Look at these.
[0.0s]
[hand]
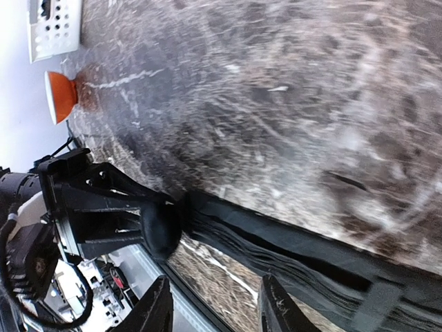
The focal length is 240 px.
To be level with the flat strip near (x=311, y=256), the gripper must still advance 0.02 meters.
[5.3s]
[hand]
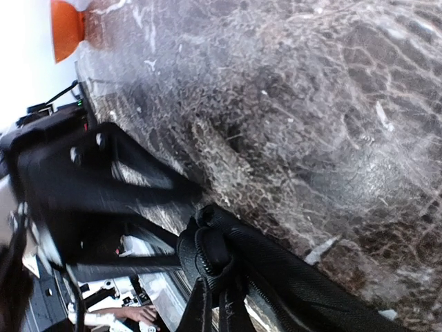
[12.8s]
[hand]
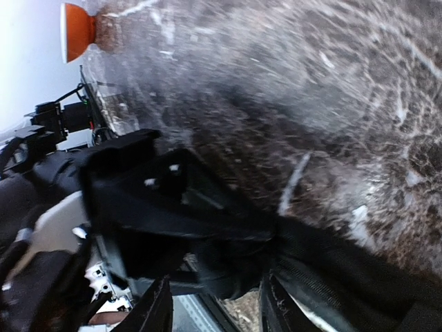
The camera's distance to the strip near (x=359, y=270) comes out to 0.08 meters.
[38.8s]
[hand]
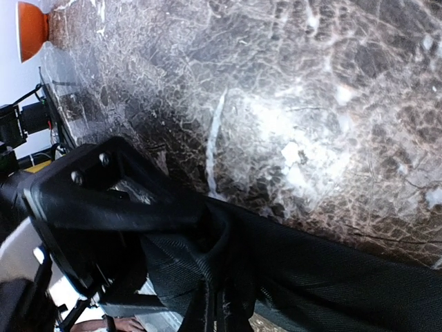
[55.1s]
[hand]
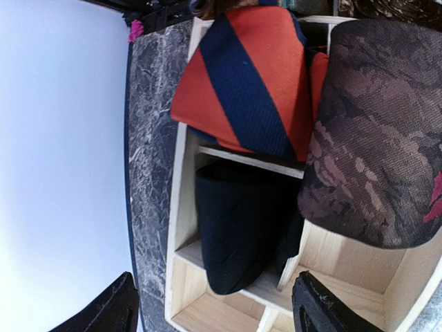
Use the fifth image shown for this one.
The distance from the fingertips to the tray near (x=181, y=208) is 0.07 meters.
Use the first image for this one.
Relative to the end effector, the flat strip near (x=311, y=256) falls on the right.
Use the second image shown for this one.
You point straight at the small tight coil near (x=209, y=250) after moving 0.00 meters to the left and 0.02 meters up.
